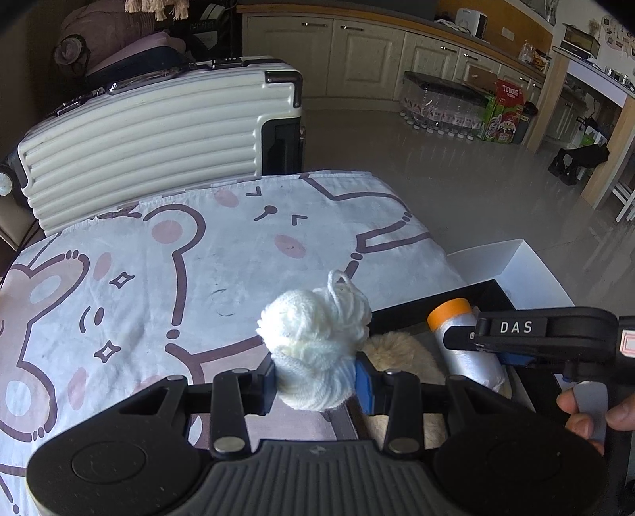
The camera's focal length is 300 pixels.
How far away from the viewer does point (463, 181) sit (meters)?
Point (463, 181) sits about 0.882m away.

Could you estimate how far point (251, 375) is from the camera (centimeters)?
It's about 10.8cm away.

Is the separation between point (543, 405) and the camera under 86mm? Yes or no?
No.

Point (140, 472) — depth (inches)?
It's 1.8in away.

